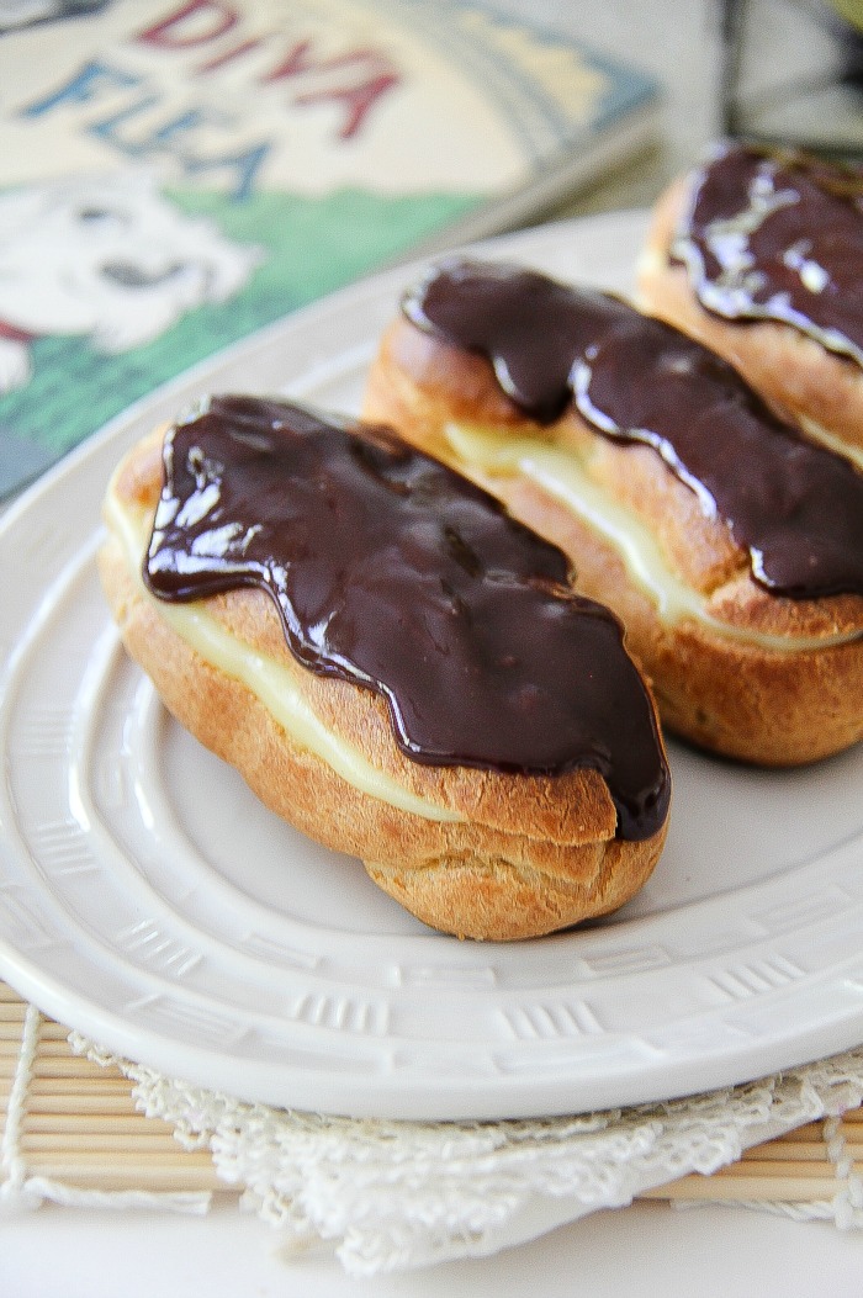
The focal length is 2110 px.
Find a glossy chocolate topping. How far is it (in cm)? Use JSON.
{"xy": [409, 594], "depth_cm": 31.2}
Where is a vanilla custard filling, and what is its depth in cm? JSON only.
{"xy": [264, 679], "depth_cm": 32.3}
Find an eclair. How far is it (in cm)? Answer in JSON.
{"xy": [388, 665], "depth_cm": 30.6}
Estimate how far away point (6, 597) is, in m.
0.368
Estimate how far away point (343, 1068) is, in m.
0.288
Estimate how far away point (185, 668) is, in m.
0.333
